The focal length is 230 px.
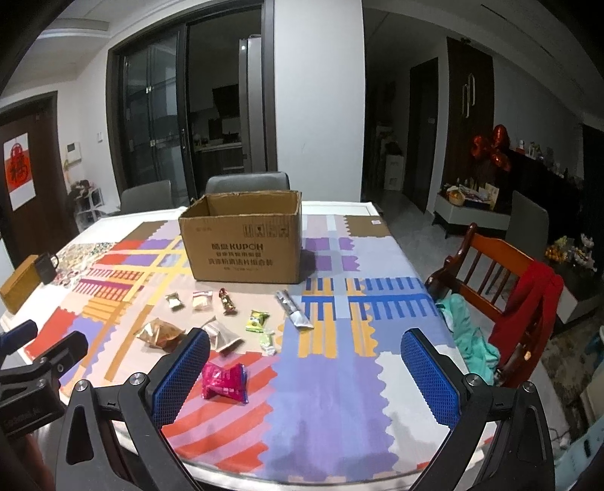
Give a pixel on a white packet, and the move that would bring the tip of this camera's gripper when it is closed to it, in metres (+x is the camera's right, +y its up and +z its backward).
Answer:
(222,336), offset (-0.127, -0.080, -0.199)

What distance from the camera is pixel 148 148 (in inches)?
59.16

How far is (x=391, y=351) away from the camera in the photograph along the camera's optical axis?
323mm

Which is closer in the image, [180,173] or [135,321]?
[135,321]

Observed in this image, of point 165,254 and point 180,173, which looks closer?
point 165,254

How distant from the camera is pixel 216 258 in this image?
436 millimetres

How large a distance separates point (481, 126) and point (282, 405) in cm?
295.7

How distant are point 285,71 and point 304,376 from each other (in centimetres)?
162.3

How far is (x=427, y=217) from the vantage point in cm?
259.9

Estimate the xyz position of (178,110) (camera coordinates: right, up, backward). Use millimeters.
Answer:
(-979, 1154, -1330)

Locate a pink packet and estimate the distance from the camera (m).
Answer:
(225, 382), 0.261 m

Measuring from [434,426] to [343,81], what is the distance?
5.485 feet

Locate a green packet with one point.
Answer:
(256, 321)

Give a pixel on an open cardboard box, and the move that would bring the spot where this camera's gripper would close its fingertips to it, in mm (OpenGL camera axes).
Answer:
(245,249), offset (-112, 56, -292)

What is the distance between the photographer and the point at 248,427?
229 mm

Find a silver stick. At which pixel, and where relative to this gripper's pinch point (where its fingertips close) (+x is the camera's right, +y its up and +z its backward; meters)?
(294,314), offset (-0.019, -0.052, -0.249)

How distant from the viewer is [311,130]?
1.371 meters

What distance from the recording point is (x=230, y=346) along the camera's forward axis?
337mm

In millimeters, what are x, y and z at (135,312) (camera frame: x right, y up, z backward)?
(-355, -109, -385)

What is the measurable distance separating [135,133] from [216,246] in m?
1.981

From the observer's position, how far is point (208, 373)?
26.3cm

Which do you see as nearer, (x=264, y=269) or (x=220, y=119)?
(x=264, y=269)

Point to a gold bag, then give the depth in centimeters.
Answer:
(158, 332), 30.5 centimeters
